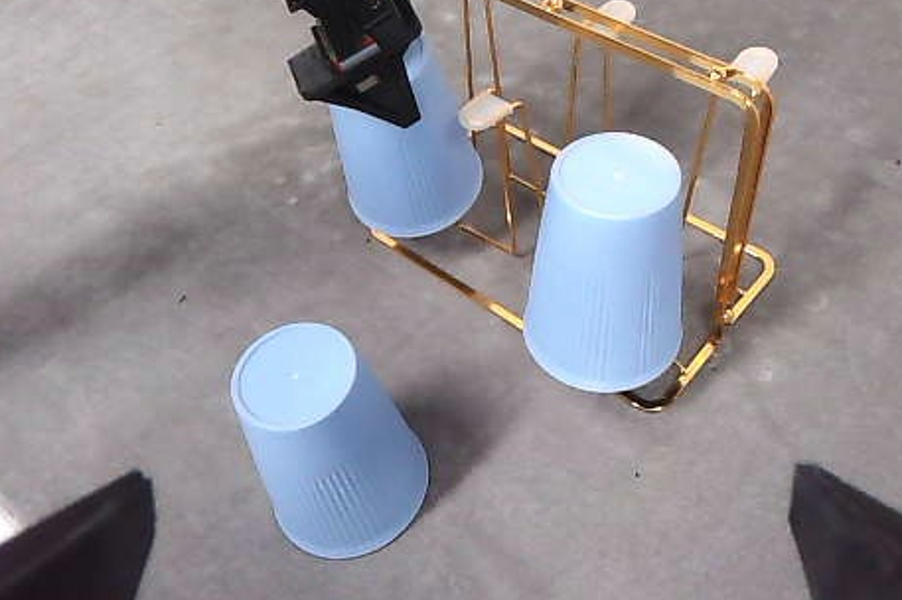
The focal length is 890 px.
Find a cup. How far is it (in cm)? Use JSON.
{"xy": [344, 468], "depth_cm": 39.8}
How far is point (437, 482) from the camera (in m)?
0.466
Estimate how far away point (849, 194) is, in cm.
54.9
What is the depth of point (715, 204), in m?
0.560
